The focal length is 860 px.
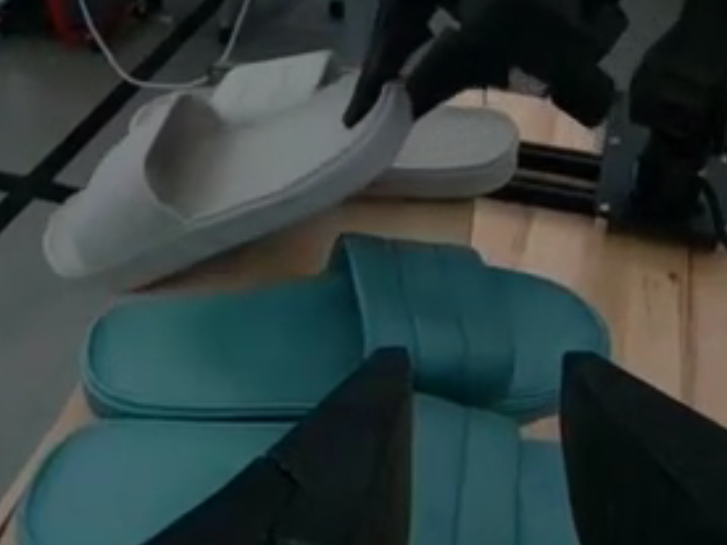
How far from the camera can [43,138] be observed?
2.323 metres

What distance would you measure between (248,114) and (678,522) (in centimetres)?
49.6

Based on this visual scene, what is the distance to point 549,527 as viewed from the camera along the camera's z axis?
347 millimetres

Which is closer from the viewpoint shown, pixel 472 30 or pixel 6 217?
pixel 472 30

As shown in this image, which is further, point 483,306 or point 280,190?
point 280,190

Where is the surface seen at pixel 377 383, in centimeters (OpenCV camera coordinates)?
(0.2, 1.2, 9.5)

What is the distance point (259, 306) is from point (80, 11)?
7.935 feet

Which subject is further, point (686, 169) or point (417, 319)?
point (686, 169)

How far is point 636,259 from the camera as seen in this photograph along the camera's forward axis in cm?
73.3

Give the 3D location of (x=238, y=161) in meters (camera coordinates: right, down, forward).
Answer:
(-0.072, -0.065, 0.500)

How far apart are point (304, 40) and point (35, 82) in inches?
31.89

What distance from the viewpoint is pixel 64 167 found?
2231 mm

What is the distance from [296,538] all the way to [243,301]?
0.399m

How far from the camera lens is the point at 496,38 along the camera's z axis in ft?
1.263

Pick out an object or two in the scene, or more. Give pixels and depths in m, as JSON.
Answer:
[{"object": "light grey slide", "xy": [219, 164], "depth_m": 0.504}]

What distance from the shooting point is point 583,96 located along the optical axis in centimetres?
42.5

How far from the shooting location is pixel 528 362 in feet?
1.358

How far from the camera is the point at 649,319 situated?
2.239 ft
